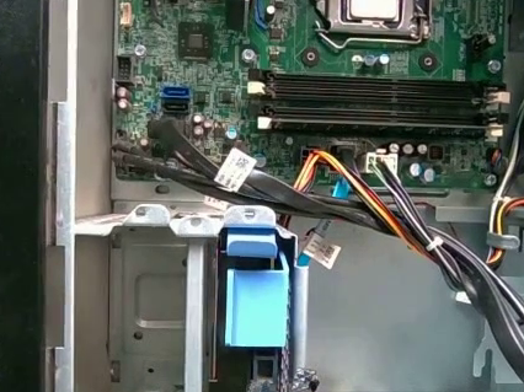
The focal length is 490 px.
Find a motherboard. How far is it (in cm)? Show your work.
Pixel: (289, 33)
Edges: (116, 51), (503, 51)
Size in pixels = 503 - 116 = 387 px
True size ≈ 24.4 cm
Distance from the camera = focal length · true size / size in pixels = 490 · 24.4 / 387 = 30.9 cm
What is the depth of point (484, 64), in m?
0.308
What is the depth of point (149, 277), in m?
0.315
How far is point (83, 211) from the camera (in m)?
0.240
